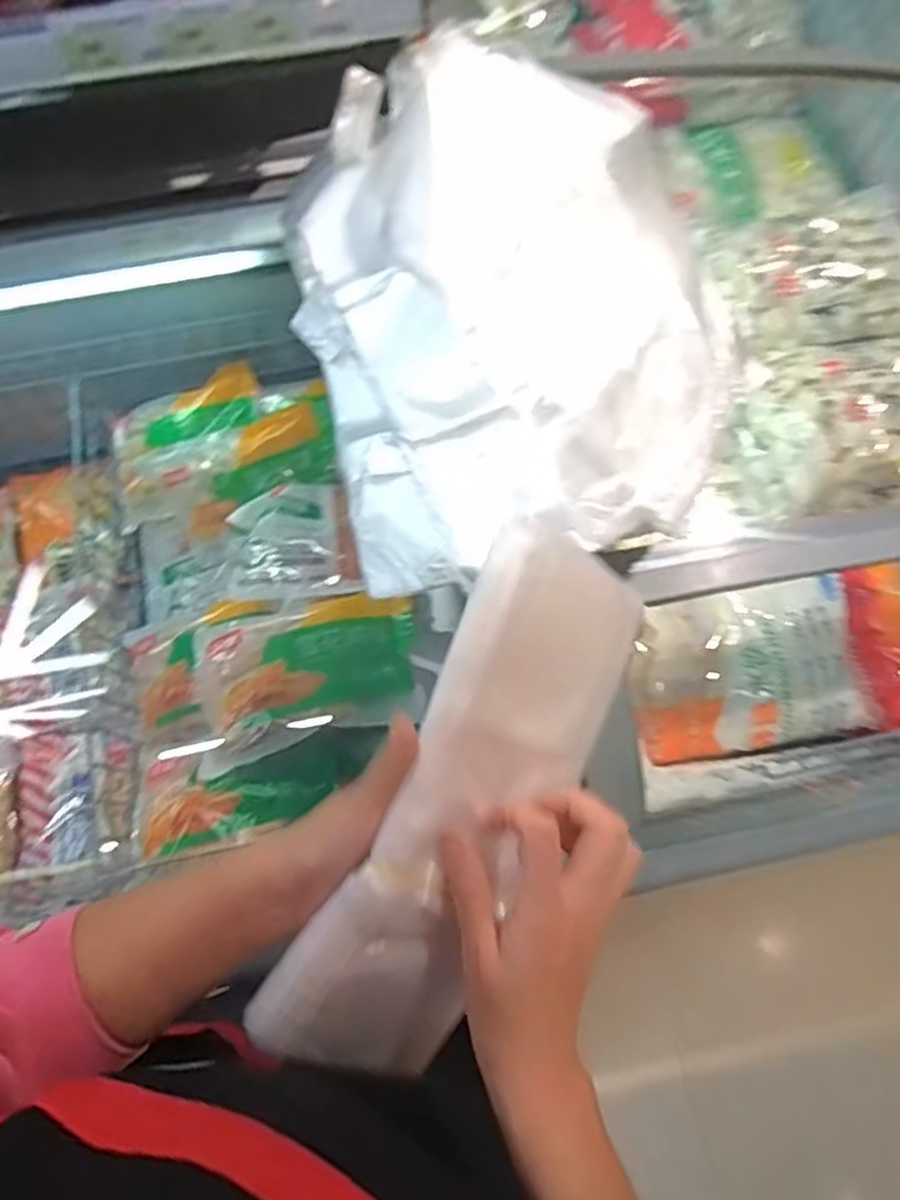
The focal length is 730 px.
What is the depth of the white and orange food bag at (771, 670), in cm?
88.5
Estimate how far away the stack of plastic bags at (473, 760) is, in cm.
38.3
